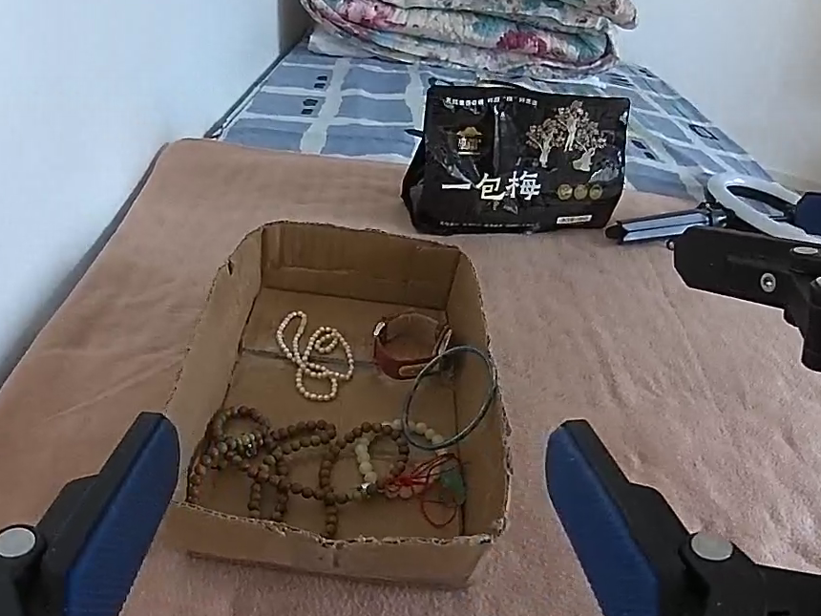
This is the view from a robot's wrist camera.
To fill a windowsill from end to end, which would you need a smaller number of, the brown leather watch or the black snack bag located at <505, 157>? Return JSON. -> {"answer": "the black snack bag"}
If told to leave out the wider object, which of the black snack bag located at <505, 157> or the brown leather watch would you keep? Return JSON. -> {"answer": "the brown leather watch"}
